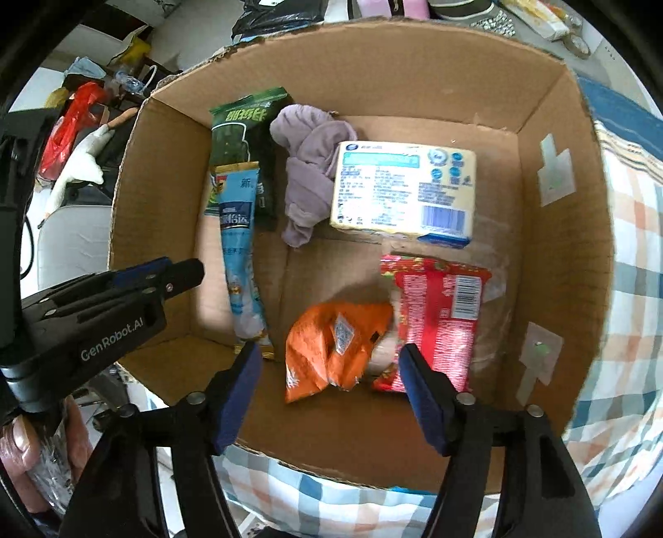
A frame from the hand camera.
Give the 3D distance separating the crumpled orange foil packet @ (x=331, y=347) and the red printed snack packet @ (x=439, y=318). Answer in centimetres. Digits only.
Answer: 7.5
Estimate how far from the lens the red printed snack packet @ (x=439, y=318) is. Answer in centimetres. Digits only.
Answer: 16.1
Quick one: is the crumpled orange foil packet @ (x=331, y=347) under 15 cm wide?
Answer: yes
